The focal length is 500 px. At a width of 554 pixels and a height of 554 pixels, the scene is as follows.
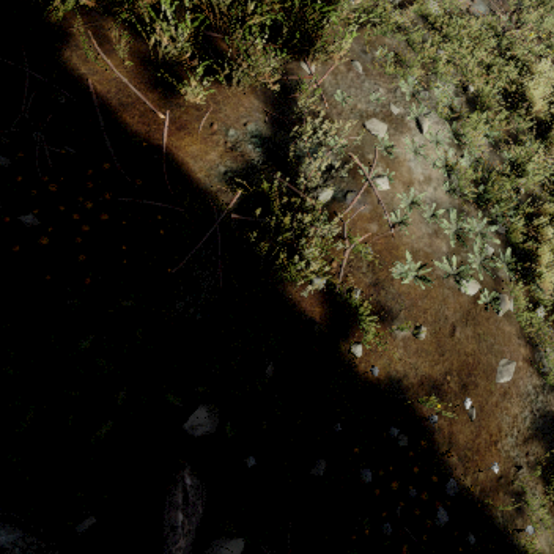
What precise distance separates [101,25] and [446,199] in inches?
86.8

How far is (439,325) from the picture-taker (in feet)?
8.78

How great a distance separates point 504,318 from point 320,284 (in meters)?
1.18

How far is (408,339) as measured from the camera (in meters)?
2.60

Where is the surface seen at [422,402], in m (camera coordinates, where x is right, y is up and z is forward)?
(0.71, -0.59, 2.46)

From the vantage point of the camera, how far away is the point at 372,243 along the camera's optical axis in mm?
2716

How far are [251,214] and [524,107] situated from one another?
7.99 feet

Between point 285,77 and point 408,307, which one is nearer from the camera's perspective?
point 408,307

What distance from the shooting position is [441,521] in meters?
2.16

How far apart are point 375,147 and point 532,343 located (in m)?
1.49

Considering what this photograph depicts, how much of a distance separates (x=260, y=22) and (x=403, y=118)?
1.09 m

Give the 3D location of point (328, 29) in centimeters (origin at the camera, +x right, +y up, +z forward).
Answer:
(33, 162, 308)

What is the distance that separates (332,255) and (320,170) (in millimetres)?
528

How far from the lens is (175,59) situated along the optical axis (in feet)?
8.55

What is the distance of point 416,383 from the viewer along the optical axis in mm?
2522

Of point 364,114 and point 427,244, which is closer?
point 427,244

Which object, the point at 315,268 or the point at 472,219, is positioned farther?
the point at 472,219

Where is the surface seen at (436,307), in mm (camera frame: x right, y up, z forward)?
(877, -163, 2701)

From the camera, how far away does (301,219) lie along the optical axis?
8.26 ft

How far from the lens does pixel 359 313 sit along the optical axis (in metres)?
2.50

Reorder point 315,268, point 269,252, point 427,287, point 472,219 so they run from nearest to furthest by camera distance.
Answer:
point 315,268 < point 269,252 < point 427,287 < point 472,219

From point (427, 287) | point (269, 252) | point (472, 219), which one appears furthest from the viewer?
point (472, 219)

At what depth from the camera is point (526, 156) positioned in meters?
3.34
